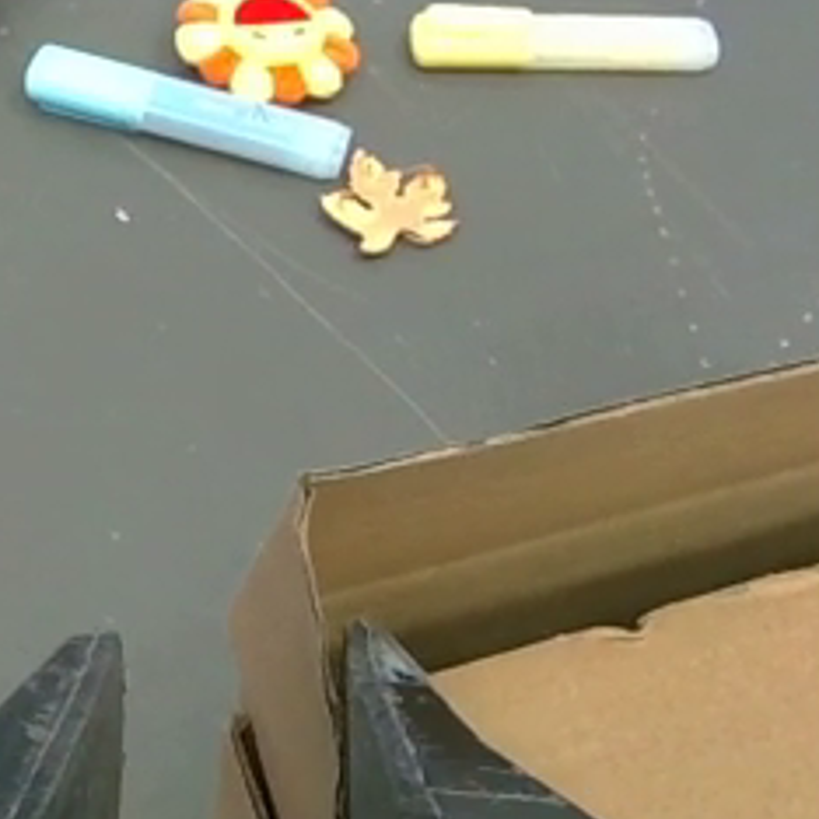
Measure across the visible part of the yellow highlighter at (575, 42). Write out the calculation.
Actual size: about 12.0 cm
Opposite edges: (410, 35), (718, 48)
Size in pixels = sqrt((718 - 410)^2 + (48 - 35)^2) = 308 px
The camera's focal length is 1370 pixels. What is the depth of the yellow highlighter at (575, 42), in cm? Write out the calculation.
Depth = focal length * actual size / size in pixels = 1370 * 12.0 / 308 = 53.4 cm
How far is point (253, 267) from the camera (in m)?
0.465
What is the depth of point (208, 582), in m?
0.399
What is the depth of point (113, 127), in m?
0.497
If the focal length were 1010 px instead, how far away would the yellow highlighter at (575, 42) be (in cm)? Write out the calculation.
Depth = focal length * actual size / size in pixels = 1010 * 12.0 / 308 = 39.4 cm
